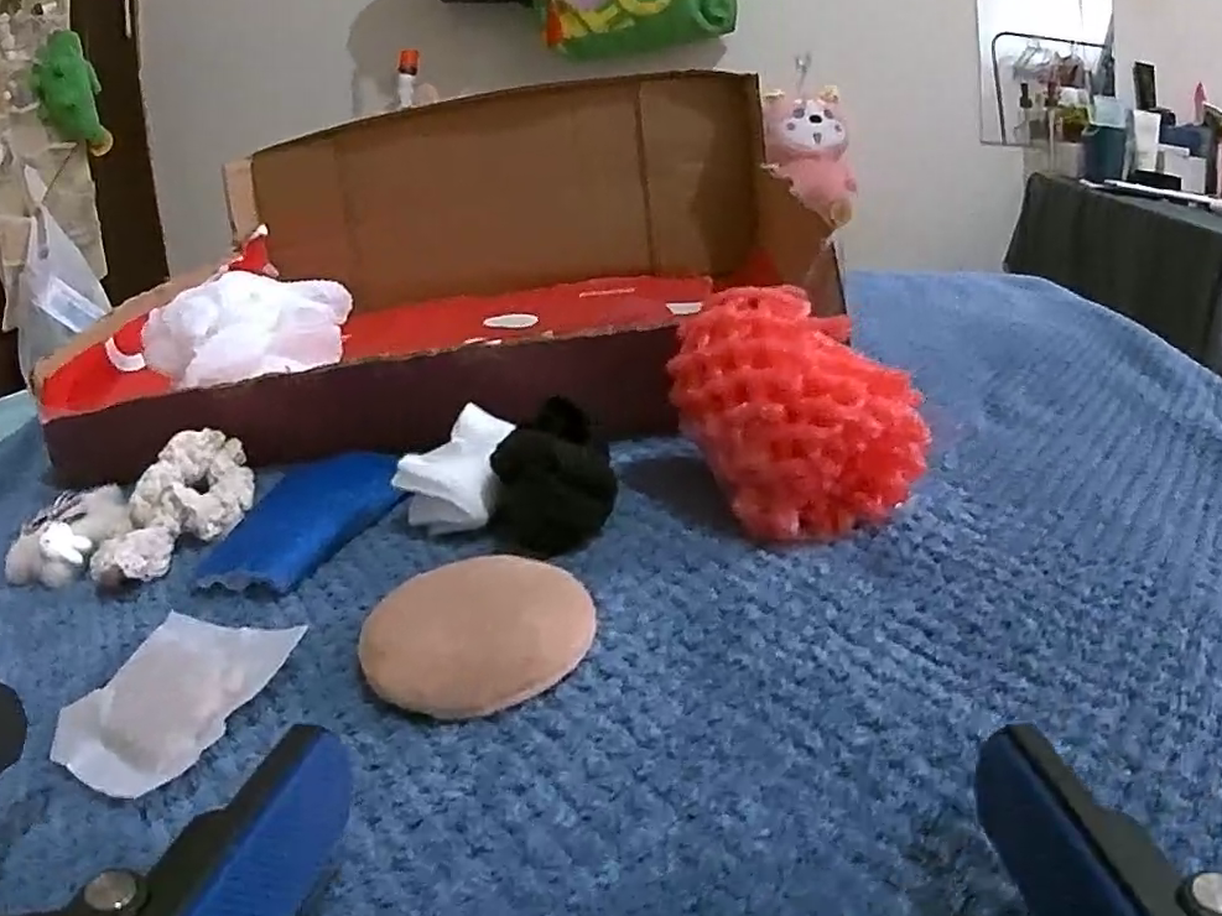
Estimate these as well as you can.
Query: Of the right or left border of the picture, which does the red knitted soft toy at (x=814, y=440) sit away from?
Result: Left.
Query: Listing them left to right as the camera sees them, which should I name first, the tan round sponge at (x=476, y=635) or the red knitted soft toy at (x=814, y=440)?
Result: The tan round sponge.
